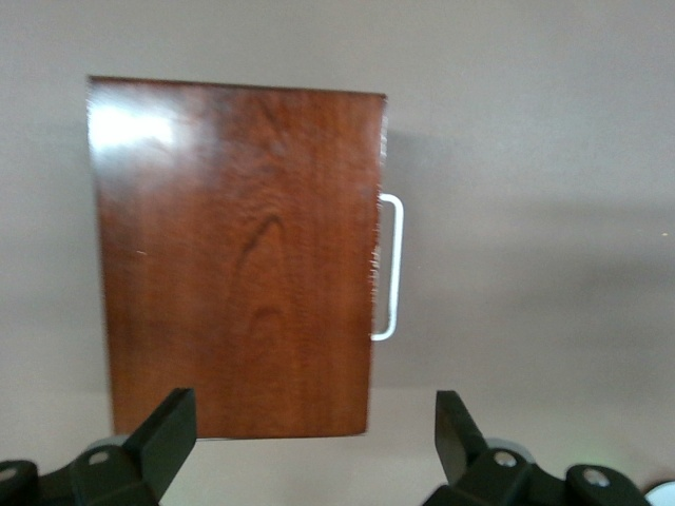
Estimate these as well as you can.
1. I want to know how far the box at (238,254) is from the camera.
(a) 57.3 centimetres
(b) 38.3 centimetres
b
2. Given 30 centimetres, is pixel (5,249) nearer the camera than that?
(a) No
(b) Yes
a
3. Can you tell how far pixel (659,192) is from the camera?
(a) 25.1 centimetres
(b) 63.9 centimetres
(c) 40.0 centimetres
b
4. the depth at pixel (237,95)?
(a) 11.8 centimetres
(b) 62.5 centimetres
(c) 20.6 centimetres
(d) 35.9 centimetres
d
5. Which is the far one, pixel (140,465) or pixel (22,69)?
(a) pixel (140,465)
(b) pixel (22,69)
b
